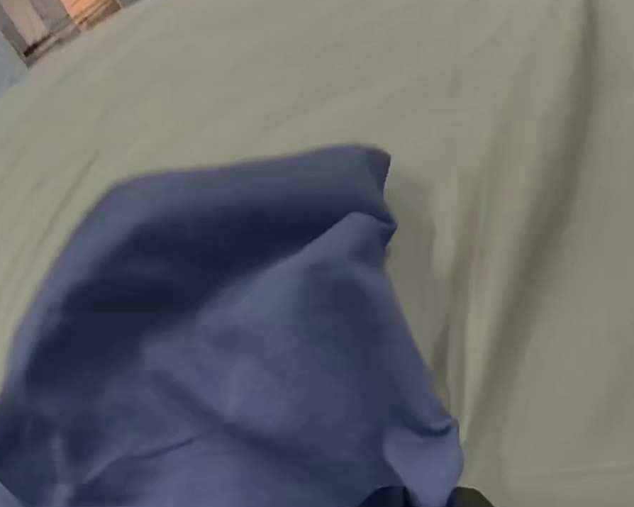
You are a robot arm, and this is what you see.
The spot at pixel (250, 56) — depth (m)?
0.272
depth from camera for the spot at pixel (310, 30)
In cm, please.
27.2
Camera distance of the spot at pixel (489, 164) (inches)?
5.6
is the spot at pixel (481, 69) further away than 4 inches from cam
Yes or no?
Yes
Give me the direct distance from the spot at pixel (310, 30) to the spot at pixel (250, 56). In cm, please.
4.5
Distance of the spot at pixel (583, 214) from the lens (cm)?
11.8
